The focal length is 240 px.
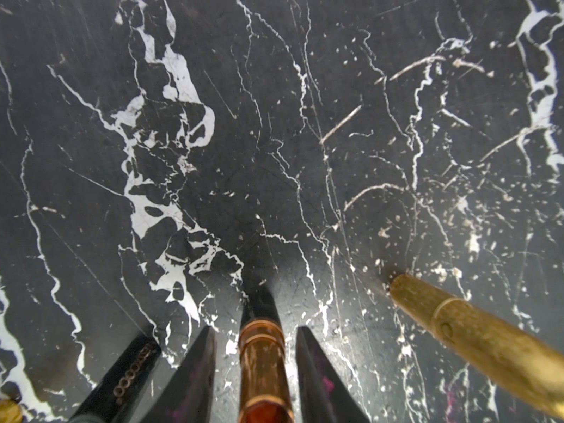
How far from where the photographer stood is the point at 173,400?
0.060 metres

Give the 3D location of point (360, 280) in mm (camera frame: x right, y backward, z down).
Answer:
(42, -137, 36)

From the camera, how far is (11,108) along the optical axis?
4.21 inches

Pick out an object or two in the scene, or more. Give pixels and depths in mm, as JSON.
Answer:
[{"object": "black tube", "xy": [124, 376], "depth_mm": 101}, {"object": "copper lipstick", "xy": [263, 362], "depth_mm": 81}, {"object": "marble table", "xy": [257, 146], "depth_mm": 124}, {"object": "gold lipsticks", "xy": [476, 345], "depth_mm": 90}]

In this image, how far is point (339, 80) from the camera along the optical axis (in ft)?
0.418

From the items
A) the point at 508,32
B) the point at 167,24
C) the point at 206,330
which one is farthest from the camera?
the point at 508,32

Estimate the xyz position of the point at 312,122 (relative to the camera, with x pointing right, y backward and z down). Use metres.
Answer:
(0.015, -0.127, -0.045)

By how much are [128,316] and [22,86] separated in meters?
0.125

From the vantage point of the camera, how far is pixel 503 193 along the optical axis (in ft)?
0.470

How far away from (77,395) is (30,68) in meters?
0.166

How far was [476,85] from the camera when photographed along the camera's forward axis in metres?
0.137

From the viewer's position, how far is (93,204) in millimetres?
116

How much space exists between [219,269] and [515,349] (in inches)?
4.54

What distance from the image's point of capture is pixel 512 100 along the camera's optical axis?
140mm

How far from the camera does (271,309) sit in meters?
0.128

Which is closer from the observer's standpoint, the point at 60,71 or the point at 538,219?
the point at 60,71

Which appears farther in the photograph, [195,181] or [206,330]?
[195,181]

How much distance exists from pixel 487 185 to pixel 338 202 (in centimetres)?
8.3
